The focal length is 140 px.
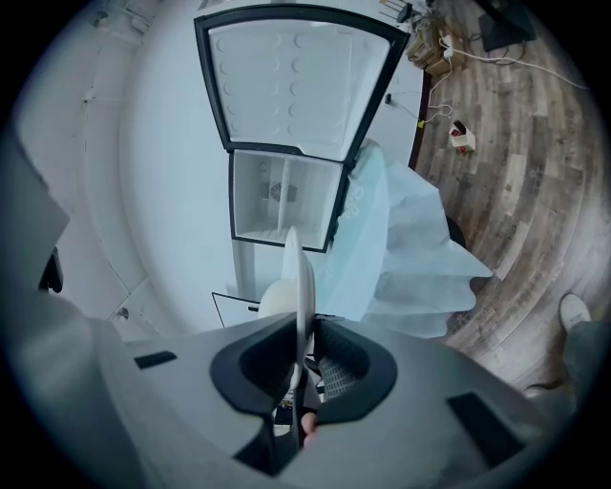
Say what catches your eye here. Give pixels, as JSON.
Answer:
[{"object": "plate", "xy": [299, 273]}]

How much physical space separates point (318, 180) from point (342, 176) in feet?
0.707

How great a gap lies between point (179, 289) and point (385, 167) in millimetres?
2420

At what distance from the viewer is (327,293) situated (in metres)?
0.612

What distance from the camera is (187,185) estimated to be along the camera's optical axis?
93.1cm

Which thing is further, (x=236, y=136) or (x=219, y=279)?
(x=219, y=279)

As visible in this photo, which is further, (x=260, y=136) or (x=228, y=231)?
(x=228, y=231)

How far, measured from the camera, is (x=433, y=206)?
0.253 meters

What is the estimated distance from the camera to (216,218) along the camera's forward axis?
1.063 meters

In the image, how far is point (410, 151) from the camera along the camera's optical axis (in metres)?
0.884

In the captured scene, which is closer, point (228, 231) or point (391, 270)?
point (391, 270)

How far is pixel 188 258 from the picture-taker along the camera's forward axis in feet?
4.189

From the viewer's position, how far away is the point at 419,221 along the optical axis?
262 millimetres

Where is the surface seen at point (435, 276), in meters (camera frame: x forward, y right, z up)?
(0.275, 0.316, -0.083)

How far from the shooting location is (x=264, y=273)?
147.8cm

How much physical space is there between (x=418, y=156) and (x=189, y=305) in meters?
3.172

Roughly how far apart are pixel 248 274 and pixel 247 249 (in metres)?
0.325

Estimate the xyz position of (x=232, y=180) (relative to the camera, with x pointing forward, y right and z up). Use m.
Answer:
(0.505, -0.285, 0.240)
